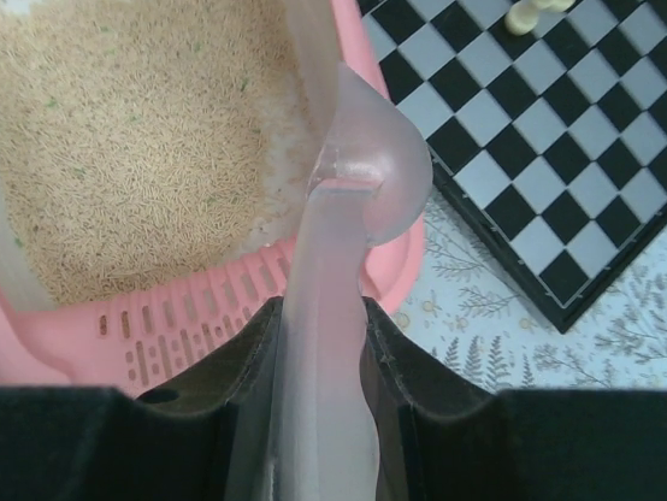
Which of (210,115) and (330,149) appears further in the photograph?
(210,115)

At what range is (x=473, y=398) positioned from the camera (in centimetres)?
7.5

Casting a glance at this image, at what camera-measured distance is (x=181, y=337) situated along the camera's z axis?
271mm

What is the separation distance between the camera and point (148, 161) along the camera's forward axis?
339 mm

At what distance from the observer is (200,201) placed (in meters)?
0.349

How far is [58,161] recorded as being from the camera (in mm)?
330

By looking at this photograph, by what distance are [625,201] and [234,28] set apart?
356 mm

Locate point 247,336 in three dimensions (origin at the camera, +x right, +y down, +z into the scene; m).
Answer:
(-0.020, 0.020, 0.108)

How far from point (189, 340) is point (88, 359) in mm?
54

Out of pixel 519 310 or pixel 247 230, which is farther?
pixel 519 310

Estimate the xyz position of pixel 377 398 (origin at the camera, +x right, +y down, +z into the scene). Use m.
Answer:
(0.008, 0.028, 0.091)

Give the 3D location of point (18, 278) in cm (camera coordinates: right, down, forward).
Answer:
(-21.5, 1.9, 31.7)

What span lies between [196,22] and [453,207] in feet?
0.831

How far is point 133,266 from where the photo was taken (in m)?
0.338

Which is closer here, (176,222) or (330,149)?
(330,149)

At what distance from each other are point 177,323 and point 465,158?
0.253 meters

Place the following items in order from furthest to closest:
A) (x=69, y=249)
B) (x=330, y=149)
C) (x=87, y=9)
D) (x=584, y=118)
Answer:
(x=584, y=118), (x=87, y=9), (x=69, y=249), (x=330, y=149)

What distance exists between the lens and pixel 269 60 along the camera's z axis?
0.370 meters

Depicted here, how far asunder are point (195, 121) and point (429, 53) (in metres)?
0.194

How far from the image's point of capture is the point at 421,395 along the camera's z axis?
2.99 inches

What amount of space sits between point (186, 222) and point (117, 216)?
47mm

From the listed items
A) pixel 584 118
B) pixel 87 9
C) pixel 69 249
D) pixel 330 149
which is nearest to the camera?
pixel 330 149

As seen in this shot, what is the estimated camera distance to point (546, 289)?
0.387 m
